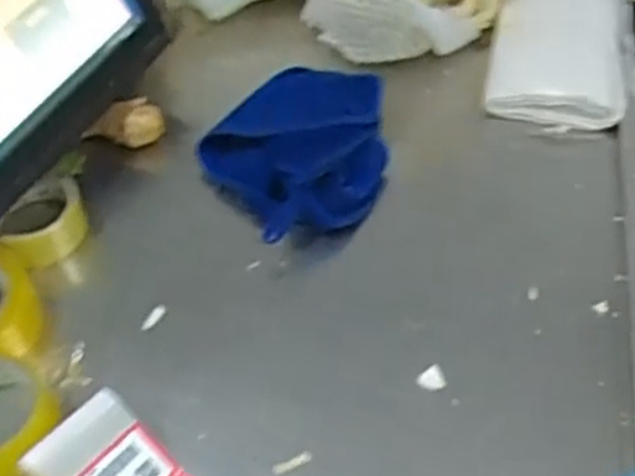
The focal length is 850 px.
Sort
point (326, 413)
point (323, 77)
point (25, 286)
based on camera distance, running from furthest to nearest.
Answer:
point (323, 77), point (25, 286), point (326, 413)

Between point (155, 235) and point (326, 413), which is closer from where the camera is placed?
point (326, 413)

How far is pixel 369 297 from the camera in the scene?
0.716 metres

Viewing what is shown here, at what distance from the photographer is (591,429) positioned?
645 millimetres

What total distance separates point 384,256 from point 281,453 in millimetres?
198

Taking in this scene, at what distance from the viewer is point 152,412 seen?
2.164 ft

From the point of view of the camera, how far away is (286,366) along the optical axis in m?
0.683

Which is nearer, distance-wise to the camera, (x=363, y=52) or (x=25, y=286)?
(x=25, y=286)

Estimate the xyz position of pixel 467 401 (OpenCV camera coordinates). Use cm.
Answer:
(11.8, 12.9, 66.3)

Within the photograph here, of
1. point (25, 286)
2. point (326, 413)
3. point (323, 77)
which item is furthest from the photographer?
point (323, 77)

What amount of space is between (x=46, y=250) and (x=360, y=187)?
0.920 ft

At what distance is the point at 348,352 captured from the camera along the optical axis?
2.262 feet

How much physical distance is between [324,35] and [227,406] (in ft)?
1.453

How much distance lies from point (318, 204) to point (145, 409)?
231 millimetres

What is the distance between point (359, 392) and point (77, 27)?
414 mm

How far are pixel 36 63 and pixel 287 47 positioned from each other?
303 millimetres

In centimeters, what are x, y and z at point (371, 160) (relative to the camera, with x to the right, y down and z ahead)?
(5.0, -7.1, 77.3)

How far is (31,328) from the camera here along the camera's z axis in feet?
2.385

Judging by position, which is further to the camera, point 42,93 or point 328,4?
point 328,4

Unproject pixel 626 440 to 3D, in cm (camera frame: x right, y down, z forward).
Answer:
(23.6, 15.5, 63.8)

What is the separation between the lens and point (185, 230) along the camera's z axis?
2.582 feet

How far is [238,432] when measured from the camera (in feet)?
2.126

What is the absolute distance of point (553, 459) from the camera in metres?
0.639
